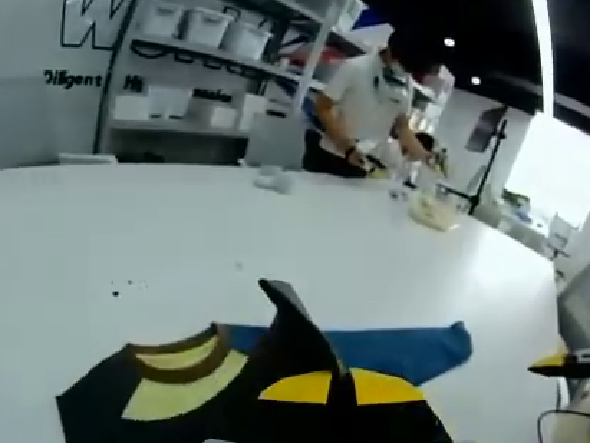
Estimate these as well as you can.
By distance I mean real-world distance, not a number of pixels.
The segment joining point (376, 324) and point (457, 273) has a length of 450 millimetres.
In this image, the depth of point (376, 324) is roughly 473 millimetres.
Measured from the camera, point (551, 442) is 238 millimetres away.
